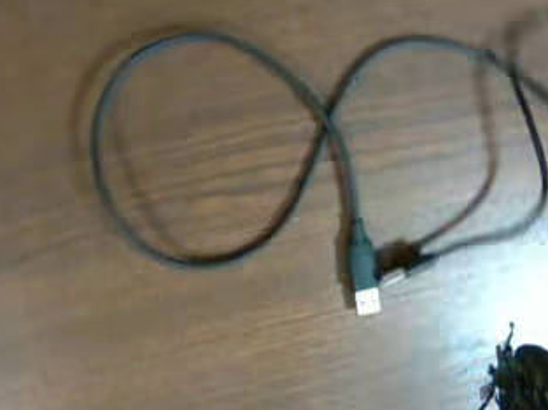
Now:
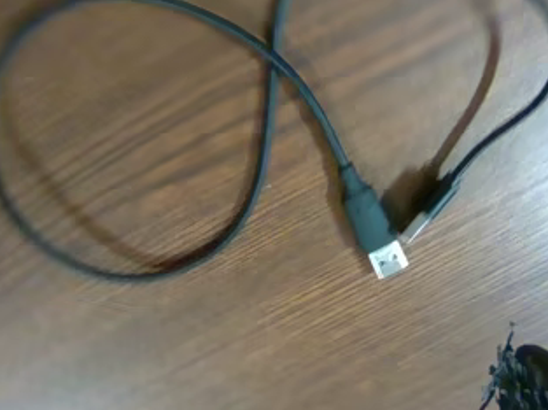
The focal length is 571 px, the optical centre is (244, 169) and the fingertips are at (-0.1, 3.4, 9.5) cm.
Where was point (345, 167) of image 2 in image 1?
[357, 221]
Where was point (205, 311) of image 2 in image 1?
[215, 305]
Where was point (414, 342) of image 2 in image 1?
[365, 374]
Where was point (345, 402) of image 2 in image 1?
out of view
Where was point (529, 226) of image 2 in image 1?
[471, 306]
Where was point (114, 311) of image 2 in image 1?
[142, 286]
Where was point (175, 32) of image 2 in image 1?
[262, 83]
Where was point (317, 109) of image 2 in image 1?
[350, 173]
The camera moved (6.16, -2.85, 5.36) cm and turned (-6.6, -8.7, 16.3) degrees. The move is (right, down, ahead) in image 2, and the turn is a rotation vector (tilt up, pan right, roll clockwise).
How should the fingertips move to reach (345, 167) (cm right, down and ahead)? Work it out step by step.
In image 1: (357, 221)
Lens distortion: small
Without the rotation = (357, 221) rotated by (6.6, 8.7, -16.3) degrees = (451, 109)
Disparity in x = 451 − 345 = 106 px
Pixels from centre = 451 − 244 = 207 px
Depth = (focal length × move right − pixels from centre × move ahead) ÷ disparity = (571 × 6.16 − 207 × 5.36) ÷ 106 = (3517.36 − 1109.52) ÷ 106 = 2407.84 ÷ 106 = 22.7 cm
Right of the camera = (x − centre x) × depth ÷ focal length = (345 − 244) × 22.7 ÷ 571 = 4.0 cm
Down from the camera = (y − centre y) × depth ÷ focal length = (167 − 169) × 22.7 ÷ 571 = -0.1 cm
From the fingertips = (right, down, depth) − fingertips = (4.0, -0.1, 22.7) − (-0.1, 3.4, 9.5) = (4.1, -3.5, 13.2) cm
Between the fingers? no
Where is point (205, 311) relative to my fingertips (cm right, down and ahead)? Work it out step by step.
In image 1: (215, 305)
Lens distortion: small
Without the rotation = (215, 305) rotated by (6.6, 8.7, -16.3) degrees = (330, 229)
Disparity in x = 330 − 205 = 125 px
Pixels from centre = 330 − 244 = 86 px
Depth = (focal length × move right − pixels from centre × move ahead) ÷ disparity = (571 × 6.16 − 86 × 5.36) ÷ 125 = (3517.36 − 460.96) ÷ 125 = 3056.4 ÷ 125 = 24.5 cm
Right of the camera = (x − centre x) × depth ÷ focal length = (205 − 244) × 24.5 ÷ 571 = -1.7 cm
Down from the camera = (y − centre y) × depth ÷ focal length = (311 − 169) × 24.5 ÷ 571 = 6.1 cm
From the fingertips = (right, down, depth) − fingertips = (-1.7, 6.1, 24.5) − (-0.1, 3.4, 9.5) = (-1.6, 2.7, 15.0) cm
Between the fingers? no
